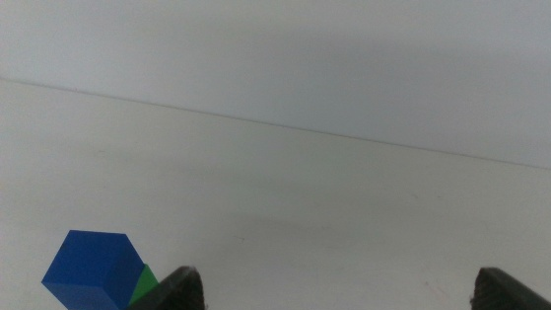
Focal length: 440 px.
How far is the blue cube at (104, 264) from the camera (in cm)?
37.4
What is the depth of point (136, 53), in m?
0.68
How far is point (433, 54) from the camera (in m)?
0.54
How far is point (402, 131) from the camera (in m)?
0.64
